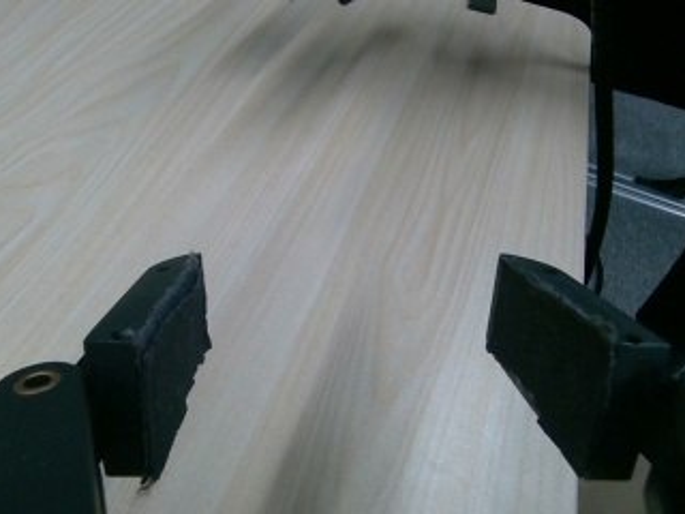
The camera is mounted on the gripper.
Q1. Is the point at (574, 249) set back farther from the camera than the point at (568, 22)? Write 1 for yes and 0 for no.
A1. 0

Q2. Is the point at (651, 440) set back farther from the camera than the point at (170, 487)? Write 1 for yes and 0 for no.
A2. 0

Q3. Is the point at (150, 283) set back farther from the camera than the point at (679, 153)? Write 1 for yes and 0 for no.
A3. 0

